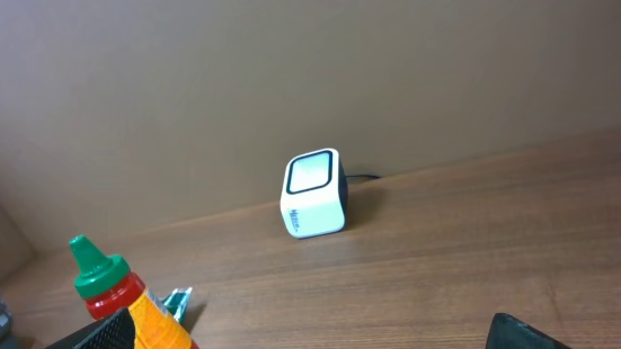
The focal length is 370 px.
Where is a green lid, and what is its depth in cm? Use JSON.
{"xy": [105, 269], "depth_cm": 28.6}
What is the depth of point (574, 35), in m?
0.47
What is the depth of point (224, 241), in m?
0.63
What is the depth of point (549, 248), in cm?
35.8
